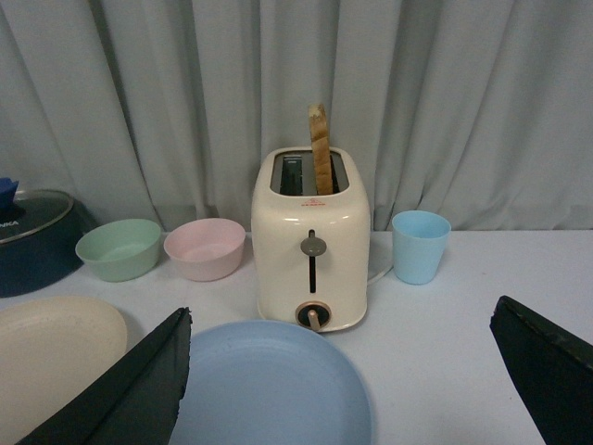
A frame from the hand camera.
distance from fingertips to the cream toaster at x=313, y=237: 250 mm
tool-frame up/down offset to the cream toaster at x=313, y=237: 114 mm down
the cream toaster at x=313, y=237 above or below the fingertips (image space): above
